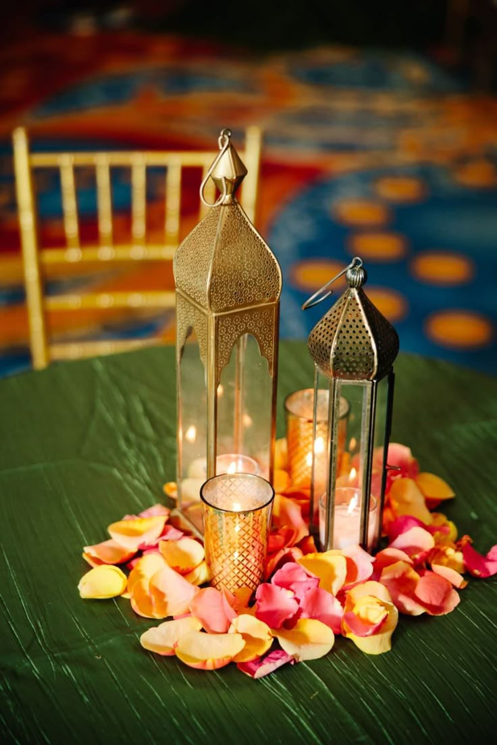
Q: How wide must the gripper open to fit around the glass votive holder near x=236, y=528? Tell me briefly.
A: Best guess: 0.06 metres.
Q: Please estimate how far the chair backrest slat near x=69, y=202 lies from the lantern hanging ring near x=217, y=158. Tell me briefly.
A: approx 0.88 metres
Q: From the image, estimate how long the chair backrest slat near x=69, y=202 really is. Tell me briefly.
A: Best guess, 0.15 metres.
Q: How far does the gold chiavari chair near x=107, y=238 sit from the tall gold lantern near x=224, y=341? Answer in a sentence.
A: They're about 0.93 metres apart.
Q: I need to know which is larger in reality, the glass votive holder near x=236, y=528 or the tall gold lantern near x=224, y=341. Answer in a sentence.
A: It's the tall gold lantern.
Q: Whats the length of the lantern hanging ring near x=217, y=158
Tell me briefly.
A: About 0.08 metres.
